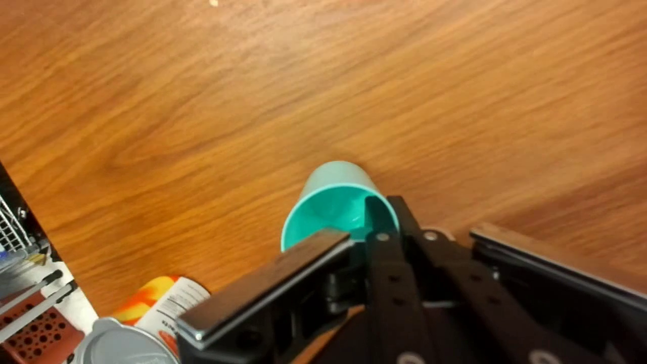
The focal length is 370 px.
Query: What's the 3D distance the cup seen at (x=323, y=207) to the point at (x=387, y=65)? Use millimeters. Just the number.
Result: 84
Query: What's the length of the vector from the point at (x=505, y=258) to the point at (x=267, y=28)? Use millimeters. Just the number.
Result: 165
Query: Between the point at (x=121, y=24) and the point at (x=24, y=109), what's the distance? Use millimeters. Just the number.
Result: 91
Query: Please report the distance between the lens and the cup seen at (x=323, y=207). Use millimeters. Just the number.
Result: 208
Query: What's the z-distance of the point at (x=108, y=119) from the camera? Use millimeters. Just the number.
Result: 232
